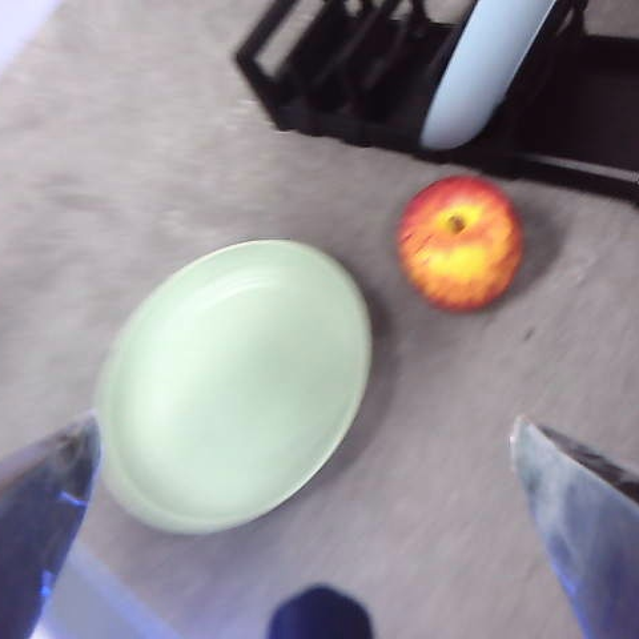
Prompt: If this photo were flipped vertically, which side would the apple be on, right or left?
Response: Right

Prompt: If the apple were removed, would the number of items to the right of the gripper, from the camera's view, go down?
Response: Yes

